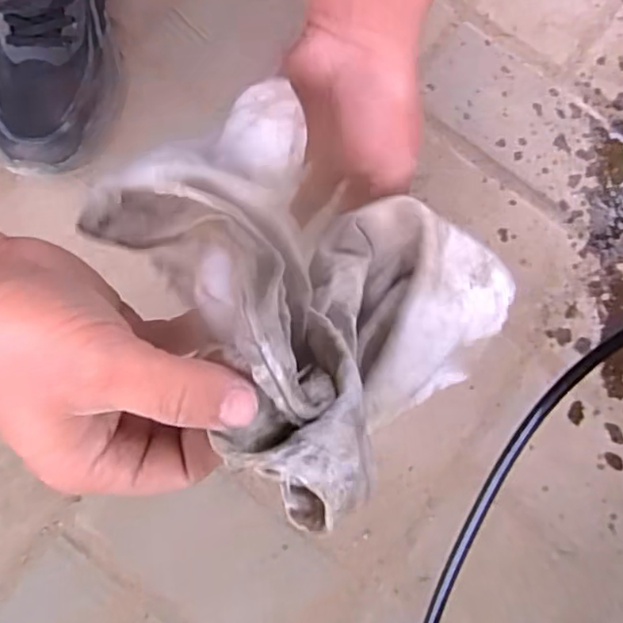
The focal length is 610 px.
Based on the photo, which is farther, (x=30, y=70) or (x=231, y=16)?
(x=231, y=16)

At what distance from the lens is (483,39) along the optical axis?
48.7 centimetres

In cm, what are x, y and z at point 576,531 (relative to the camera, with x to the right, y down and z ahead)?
(18.4, 15.0, 46.5)

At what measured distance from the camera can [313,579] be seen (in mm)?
443

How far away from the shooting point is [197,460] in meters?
0.226

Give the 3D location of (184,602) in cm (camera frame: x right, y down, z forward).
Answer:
(-9.0, 19.5, 43.5)

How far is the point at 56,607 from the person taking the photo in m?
0.424

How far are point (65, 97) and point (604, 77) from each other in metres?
0.422

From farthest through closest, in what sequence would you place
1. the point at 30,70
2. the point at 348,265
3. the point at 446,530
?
the point at 446,530, the point at 30,70, the point at 348,265

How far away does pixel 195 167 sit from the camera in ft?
0.806

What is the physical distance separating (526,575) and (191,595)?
9.16 inches

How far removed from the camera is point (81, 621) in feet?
1.392

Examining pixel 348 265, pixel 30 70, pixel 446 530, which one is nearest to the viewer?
pixel 348 265

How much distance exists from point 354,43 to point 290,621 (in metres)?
0.374

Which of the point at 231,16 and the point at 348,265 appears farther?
the point at 231,16

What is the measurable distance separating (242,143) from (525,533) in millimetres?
351

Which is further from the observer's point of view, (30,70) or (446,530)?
(446,530)

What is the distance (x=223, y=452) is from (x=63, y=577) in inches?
11.30

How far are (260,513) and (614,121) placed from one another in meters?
0.408

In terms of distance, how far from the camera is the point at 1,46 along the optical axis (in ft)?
1.311

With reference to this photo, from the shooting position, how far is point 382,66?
0.280 meters

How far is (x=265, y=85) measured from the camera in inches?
10.44

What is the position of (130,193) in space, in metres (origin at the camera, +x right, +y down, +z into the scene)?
(-0.081, -0.054, 0.259)
